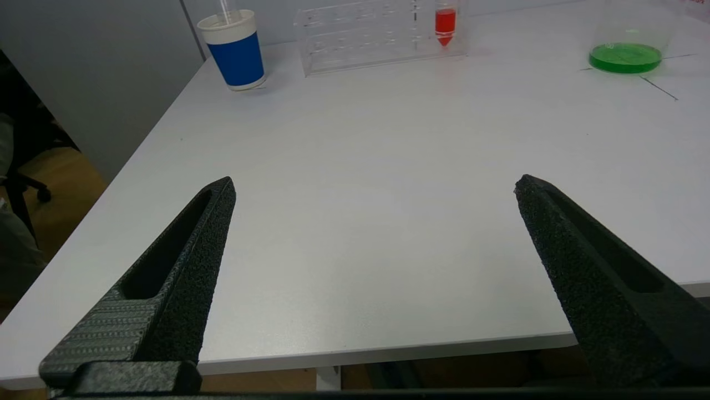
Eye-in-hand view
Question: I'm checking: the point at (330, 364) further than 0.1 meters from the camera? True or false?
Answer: True

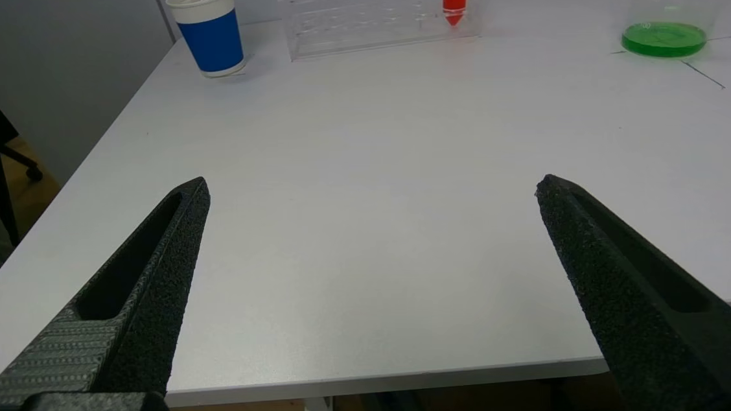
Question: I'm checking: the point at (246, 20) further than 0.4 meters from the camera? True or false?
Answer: True

